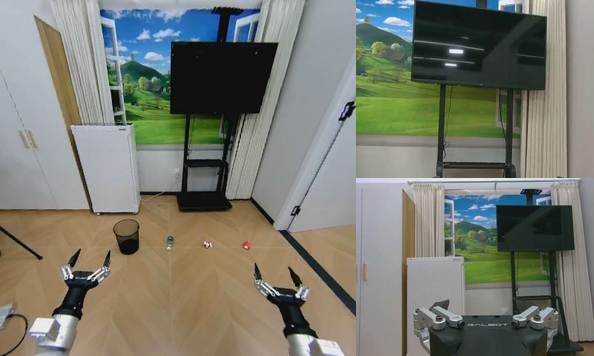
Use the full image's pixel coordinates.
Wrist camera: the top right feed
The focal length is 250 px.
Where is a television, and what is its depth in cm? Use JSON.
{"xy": [478, 45], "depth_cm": 174.9}
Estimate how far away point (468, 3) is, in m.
2.011
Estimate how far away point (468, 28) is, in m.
1.736
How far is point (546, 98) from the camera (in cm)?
193.7
